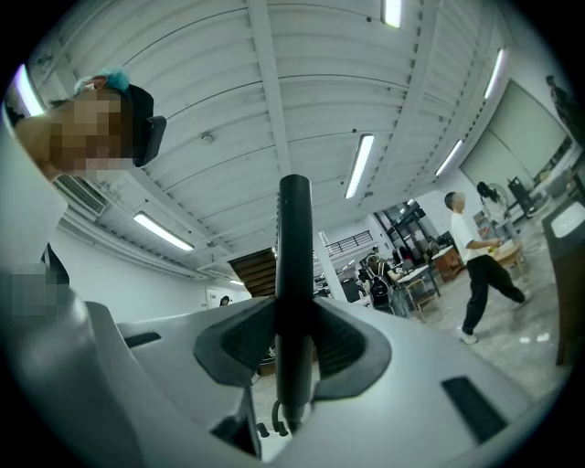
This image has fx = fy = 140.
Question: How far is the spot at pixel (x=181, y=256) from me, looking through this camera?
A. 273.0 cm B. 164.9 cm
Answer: A. 273.0 cm

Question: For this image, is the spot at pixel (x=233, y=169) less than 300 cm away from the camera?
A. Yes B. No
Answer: A. Yes

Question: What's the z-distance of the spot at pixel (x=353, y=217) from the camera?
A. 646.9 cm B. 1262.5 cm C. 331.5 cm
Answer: C. 331.5 cm

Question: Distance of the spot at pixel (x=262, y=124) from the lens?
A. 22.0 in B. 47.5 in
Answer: B. 47.5 in

